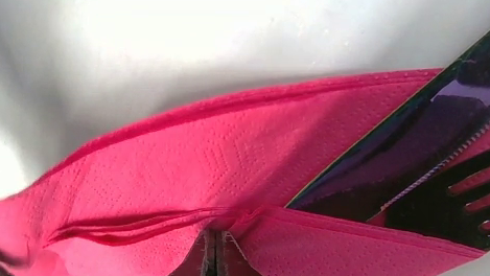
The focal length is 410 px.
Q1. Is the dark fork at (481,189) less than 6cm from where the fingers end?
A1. nope

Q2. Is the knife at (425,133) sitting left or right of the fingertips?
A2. right

